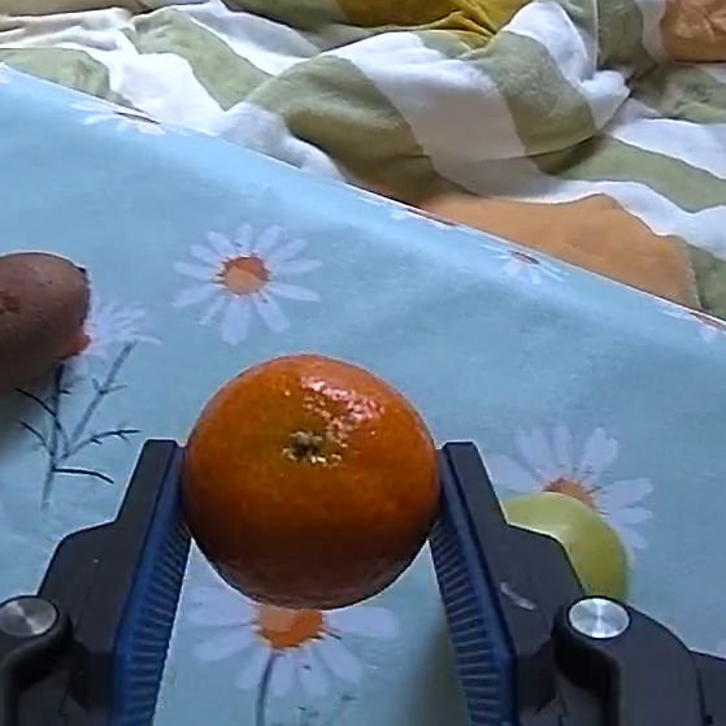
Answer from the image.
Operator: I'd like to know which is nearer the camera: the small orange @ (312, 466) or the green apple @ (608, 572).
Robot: small orange
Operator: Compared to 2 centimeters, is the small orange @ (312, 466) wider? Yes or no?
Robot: yes
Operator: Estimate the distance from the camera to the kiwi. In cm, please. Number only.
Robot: 25.5
